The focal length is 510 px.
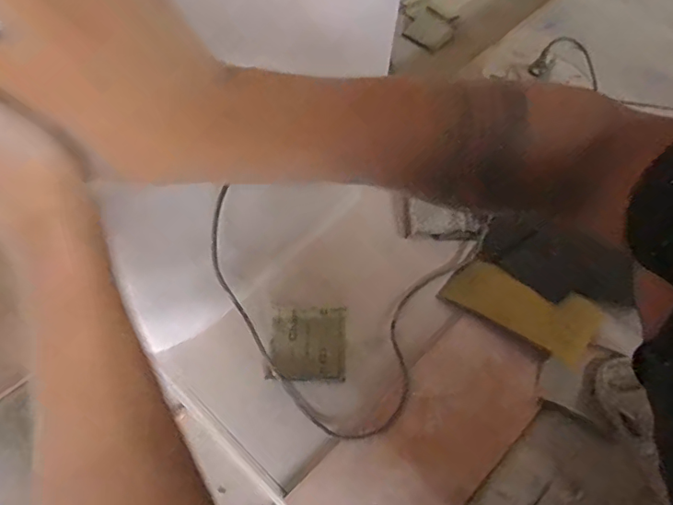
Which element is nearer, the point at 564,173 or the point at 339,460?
the point at 564,173

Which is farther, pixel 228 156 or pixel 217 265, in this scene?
pixel 217 265

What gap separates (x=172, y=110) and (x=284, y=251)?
59.6cm

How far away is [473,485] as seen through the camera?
2.197 ft

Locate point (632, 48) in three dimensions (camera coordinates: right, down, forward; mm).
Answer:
(720, -495, 1244)

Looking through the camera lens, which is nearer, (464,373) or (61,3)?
(61,3)

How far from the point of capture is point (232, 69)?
27.1 cm

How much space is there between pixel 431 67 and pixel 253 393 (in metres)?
1.008

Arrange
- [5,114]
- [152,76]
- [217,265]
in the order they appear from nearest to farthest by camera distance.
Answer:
[5,114] → [152,76] → [217,265]

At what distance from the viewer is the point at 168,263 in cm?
60.5

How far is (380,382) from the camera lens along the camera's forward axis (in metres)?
0.716

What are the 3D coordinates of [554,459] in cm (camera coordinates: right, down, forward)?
(29.2, 27.7, 68.5)

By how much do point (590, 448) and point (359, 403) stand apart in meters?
0.314

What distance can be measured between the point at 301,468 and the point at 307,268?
12.43 inches

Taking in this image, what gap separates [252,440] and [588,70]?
2.984ft

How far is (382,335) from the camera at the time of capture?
0.854 metres

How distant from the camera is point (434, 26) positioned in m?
1.390

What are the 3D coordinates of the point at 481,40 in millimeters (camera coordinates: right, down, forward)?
(392, -572, 1381)

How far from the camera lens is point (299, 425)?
685 millimetres

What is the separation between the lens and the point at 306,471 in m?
0.650

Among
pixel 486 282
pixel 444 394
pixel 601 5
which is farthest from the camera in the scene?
pixel 601 5

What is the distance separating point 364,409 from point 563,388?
0.281 m

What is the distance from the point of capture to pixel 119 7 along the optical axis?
0.766ft
